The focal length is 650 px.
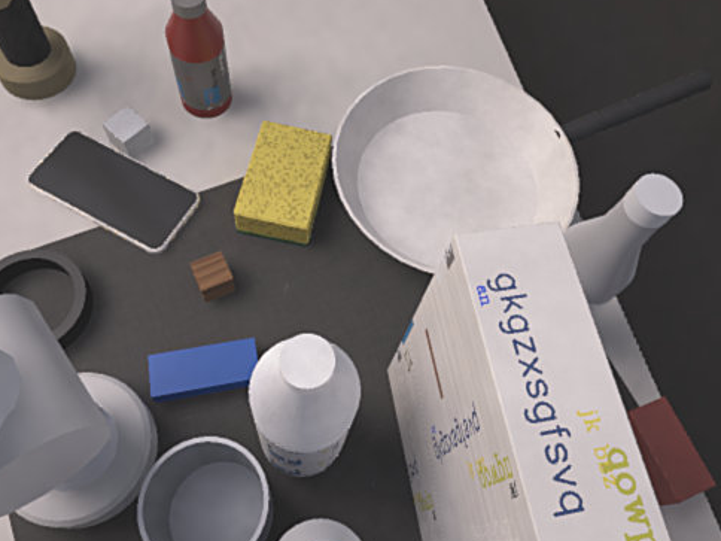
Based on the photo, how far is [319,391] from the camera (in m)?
0.369

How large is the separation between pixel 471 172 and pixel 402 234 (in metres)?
0.106

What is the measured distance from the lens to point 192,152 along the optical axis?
0.653 metres

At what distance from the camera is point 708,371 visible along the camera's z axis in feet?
2.835

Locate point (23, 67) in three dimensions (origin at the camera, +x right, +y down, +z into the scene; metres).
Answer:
(-0.332, -0.199, 0.634)

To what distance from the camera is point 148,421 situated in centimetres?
51.4

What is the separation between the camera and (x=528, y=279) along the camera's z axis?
1.076 ft

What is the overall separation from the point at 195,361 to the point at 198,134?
24.6 cm

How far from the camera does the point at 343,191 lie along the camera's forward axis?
1.973ft

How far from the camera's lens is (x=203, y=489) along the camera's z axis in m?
0.524

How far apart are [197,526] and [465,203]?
1.240 feet

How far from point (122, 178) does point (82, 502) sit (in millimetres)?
294

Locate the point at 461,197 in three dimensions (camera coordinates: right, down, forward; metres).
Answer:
(0.102, -0.074, 0.654)

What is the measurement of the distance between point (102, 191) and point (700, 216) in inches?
27.62

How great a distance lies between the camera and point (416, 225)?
636 millimetres

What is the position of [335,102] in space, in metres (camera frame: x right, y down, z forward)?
(-0.026, -0.182, 0.695)

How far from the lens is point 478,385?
329mm
